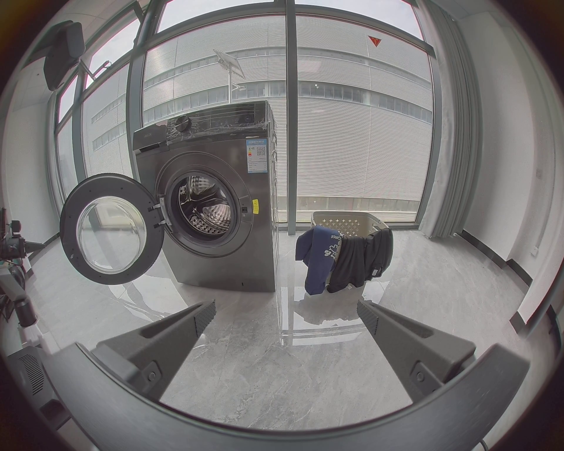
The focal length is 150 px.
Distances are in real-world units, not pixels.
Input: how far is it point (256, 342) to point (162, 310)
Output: 20.9 inches
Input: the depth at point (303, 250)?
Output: 28.1 inches
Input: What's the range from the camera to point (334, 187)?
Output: 51.9 inches
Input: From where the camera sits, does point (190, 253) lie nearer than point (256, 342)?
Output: nope
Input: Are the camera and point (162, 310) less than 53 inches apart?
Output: yep
